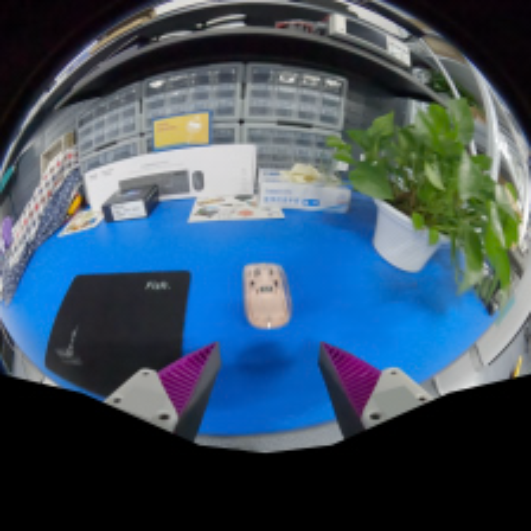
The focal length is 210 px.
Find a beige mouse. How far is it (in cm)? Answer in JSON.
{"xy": [266, 292], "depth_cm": 26.0}
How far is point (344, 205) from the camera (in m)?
0.482
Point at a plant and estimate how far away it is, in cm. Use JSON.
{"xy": [425, 169], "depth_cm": 17.5}
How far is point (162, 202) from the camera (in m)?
0.504
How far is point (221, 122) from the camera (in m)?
0.445
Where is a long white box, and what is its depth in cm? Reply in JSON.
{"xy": [209, 169], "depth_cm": 47.2}
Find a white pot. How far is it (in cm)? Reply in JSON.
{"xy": [397, 240], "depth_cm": 31.3}
